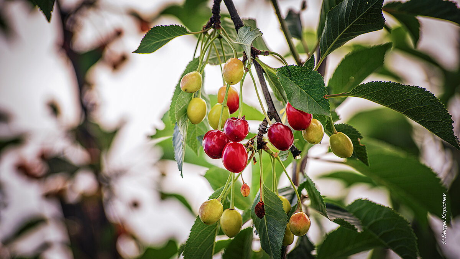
est. length of the cherry stem near (291, 183): 3.5 cm
required jaw opening for the dark red cherry near (234, 156): 1.6 cm
grip width for the yellow-green unripe cherry near (230, 222): 1.3 cm
